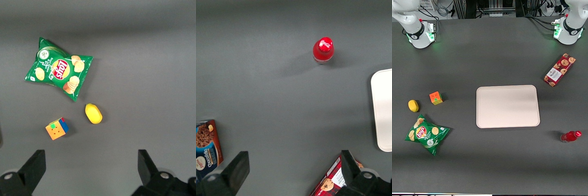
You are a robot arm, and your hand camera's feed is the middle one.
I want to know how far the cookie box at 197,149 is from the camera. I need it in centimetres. 47.9 centimetres
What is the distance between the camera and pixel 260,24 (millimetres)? 500 millimetres
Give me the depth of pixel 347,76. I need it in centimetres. 49.2 centimetres
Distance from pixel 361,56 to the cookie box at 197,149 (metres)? 0.566 metres
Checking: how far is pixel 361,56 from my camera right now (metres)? 0.479 metres
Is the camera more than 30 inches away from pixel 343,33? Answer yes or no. No
